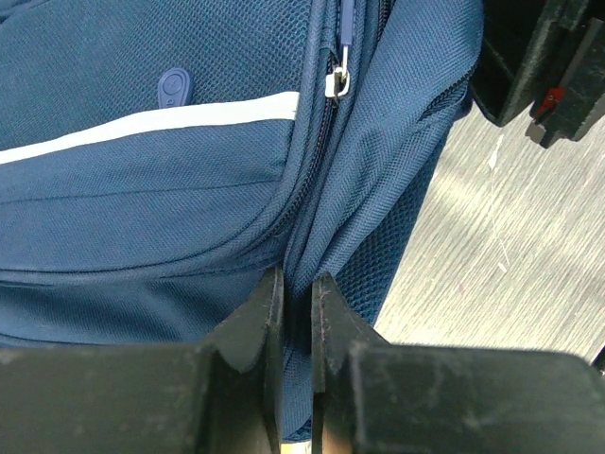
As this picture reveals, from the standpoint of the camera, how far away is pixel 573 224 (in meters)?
0.312

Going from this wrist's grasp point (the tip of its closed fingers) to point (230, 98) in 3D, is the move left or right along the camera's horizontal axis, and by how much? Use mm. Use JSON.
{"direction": "left", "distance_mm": 22}

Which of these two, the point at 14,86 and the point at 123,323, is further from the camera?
the point at 14,86

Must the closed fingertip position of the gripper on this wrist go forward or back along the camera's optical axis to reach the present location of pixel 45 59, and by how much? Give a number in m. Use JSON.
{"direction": "forward", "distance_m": 0.041}

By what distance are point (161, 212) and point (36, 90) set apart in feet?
0.343

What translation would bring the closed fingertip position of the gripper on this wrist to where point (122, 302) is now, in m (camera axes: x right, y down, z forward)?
(-0.067, 0.011, 0.010)

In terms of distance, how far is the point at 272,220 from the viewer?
13.1 centimetres

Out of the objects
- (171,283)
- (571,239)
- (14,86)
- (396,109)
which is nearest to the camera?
(396,109)

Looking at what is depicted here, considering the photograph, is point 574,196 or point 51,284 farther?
point 574,196

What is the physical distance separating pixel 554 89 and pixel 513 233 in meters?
0.200

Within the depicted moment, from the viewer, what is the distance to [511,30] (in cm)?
15.2

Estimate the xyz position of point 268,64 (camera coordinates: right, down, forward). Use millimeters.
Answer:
(-11, -54, 137)

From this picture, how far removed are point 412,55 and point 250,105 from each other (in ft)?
0.178

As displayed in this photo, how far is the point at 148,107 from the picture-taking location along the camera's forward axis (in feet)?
0.505

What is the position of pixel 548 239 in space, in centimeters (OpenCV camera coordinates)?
(18.9, 1.0, 31.2)

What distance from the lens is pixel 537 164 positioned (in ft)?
1.031

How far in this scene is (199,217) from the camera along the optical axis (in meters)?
0.138

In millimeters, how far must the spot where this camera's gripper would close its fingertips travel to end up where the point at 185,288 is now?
40

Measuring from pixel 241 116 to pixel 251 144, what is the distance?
1.1 cm

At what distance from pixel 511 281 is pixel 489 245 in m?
0.032

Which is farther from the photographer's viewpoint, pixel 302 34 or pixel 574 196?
pixel 574 196

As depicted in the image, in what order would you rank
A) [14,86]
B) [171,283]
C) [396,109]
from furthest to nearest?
[14,86] → [171,283] → [396,109]

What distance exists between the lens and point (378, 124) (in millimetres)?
126

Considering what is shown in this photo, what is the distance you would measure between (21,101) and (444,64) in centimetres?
19.0

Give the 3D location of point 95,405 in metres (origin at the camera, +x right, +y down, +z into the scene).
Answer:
(-0.016, 0.014, 0.031)

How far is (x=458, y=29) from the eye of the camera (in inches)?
5.08

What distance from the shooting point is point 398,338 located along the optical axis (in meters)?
0.315
